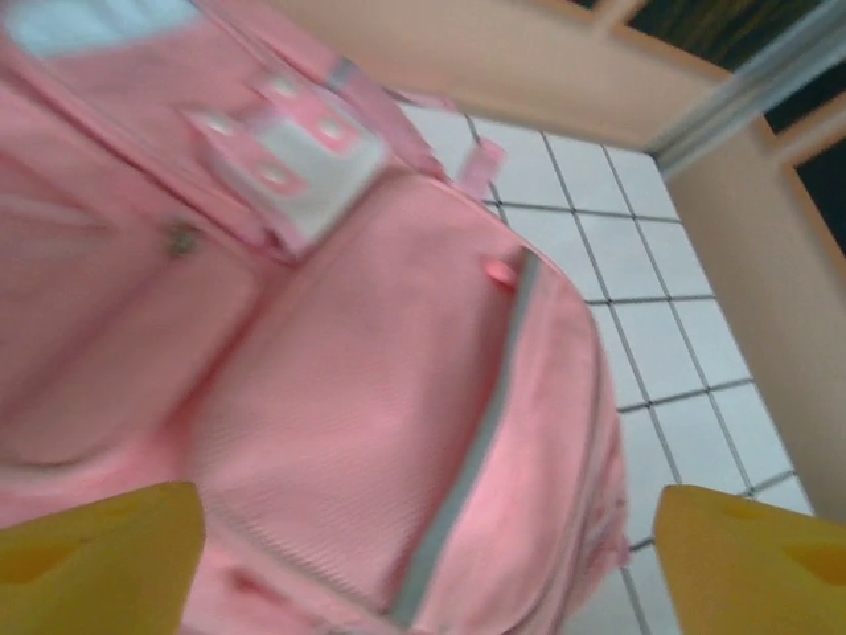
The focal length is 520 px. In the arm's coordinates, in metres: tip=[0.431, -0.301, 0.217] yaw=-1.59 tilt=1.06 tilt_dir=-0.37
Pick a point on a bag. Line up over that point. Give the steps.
Bag: at (259, 307)
Where the gripper would land: (271, 550)
Offset right in the image ≈ -0.015 m
Offset up in the image ≈ 0.089 m
Image right, in the arm's axes = (cos(yaw), sin(yaw)) = (cos(-1.59), sin(-1.59)) = (-0.019, -1.000)
Image up, in the arm's axes = (-sin(yaw), cos(yaw)) = (1.000, -0.019)
Move = offset right · image right + offset up · image up = -0.015 · (-0.019, -1.000) + 0.089 · (1.000, -0.019) = (0.089, 0.013) m
Target = tip + move = (0.431, -0.301) + (0.089, 0.013) = (0.520, -0.288) m
Length of the move = √(0.089² + 0.013²) = 0.090 m
Lined up before the move (within 0.02 m)? 0.090 ≥ 0.02, so no
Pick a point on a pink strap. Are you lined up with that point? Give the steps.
Pink strap: at (480, 168)
Where the gripper would land: (271, 550)
Offset right in the image ≈ 0.175 m
Offset up in the image ≈ 0.333 m
Image right, in the arm's axes = (cos(yaw), sin(yaw)) = (cos(-1.59), sin(-1.59)) = (-0.019, -1.000)
Image up, in the arm's axes = (-sin(yaw), cos(yaw)) = (1.000, -0.019)
Move = offset right · image right + offset up · image up = 0.175 · (-0.019, -1.000) + 0.333 · (1.000, -0.019) = (0.330, -0.181) m
Target = tip + move = (0.431, -0.301) + (0.330, -0.181) = (0.761, -0.482) m
Length of the move = √(0.330² + (-0.181)²) = 0.376 m
Lined up (within 0.02 m)? 0.376 ≥ 0.02, so no
